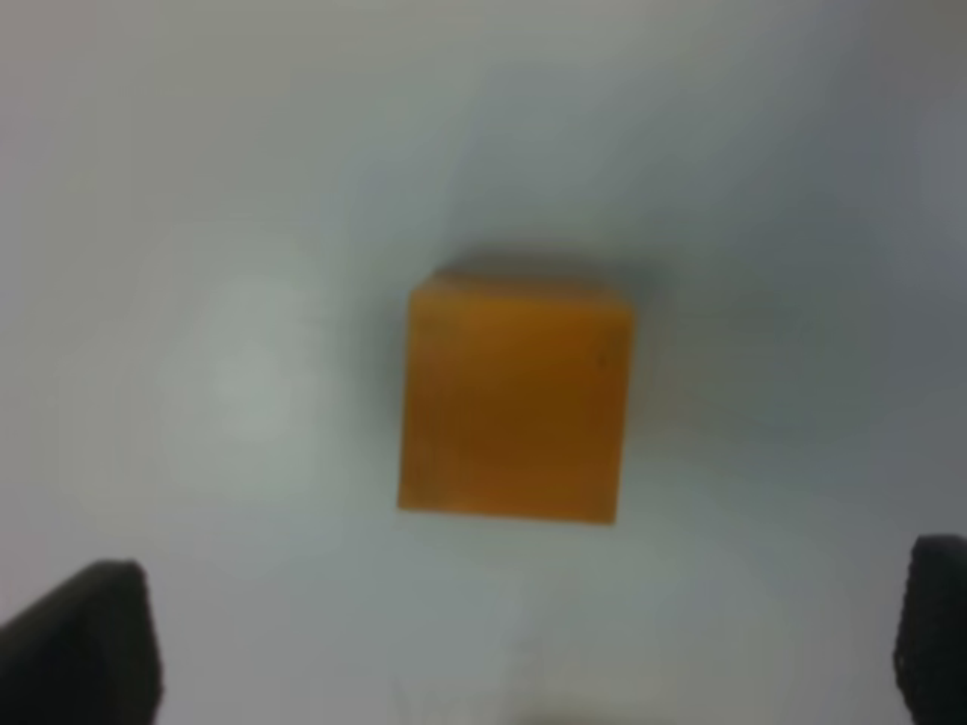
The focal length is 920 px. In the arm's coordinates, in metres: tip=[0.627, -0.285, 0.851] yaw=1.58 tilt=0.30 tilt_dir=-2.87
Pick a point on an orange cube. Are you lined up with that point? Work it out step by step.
Orange cube: pixel (514, 399)
Spot straight below the gripper: (511, 497)
Gap right in the picture ~ 0.001 m
Gap up in the picture ~ 0.018 m
Picture right, in the arm's axes = (cos(yaw), sin(yaw)) = (cos(1.58), sin(1.58)) = (-0.009, 1.000)
Picture up, in the arm's axes = (-sin(yaw), cos(yaw)) = (-1.000, -0.009)
Move = gap right * picture right + gap up * picture up = 0.001 * (-0.009, 1.000) + 0.018 * (-1.000, -0.009) = (-0.018, 0.001) m
Goal = tip + move = (0.627, -0.285) + (-0.018, 0.001) = (0.609, -0.284) m
Length of the move = sqrt((-0.018)**2 + 0.001**2) = 0.018 m
Lined up (within 0.02 m)? 0.018 < 0.02, so yes
